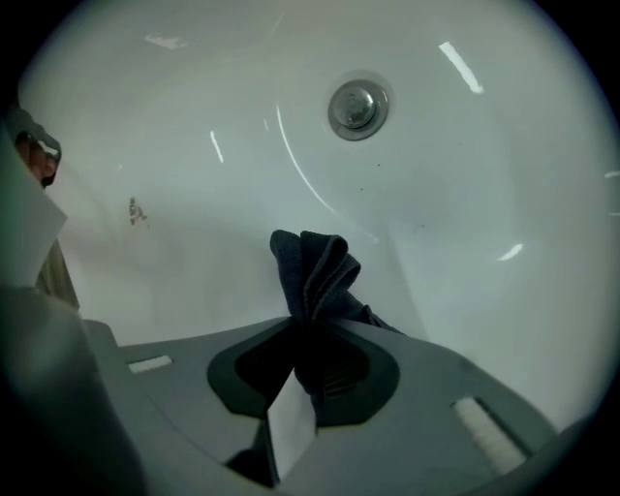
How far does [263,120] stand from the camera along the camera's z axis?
0.486ft

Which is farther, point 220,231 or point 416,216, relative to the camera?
point 220,231

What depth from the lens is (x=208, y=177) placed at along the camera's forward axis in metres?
0.151

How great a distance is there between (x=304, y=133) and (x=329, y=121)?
34mm

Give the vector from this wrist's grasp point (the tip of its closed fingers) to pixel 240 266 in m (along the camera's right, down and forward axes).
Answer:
(-0.076, -0.026, 0.063)

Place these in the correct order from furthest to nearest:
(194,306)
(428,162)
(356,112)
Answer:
(194,306) > (356,112) > (428,162)

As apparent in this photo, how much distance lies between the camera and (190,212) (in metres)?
0.148

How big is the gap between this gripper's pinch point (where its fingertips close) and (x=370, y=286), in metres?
0.110

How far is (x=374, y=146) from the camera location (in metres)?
0.127

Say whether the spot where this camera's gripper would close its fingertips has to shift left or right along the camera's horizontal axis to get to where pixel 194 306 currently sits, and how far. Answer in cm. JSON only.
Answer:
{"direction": "left", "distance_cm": 13.4}

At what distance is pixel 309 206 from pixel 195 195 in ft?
0.468

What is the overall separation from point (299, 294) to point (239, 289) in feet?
0.340

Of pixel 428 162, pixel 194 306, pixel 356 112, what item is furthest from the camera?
pixel 194 306

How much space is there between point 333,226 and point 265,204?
8.7cm

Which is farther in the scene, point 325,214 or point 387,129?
point 325,214

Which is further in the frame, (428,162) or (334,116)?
(334,116)

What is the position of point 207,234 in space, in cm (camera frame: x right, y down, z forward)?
(-12.2, -1.2, 15.7)

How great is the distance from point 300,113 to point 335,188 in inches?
4.15

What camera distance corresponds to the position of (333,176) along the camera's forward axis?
0.536 feet

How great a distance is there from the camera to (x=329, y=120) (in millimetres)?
141

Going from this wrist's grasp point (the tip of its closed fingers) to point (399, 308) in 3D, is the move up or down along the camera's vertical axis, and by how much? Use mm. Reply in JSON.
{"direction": "down", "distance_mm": 25}

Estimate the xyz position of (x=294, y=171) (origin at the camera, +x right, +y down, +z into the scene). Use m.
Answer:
(-0.018, -0.089, 0.167)

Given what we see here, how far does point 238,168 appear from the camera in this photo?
160mm

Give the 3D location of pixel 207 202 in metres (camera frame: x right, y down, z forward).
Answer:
(-0.123, -0.051, 0.154)

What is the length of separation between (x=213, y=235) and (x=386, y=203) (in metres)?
0.200

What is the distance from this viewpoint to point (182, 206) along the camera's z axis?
0.144 m

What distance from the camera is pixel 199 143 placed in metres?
0.137
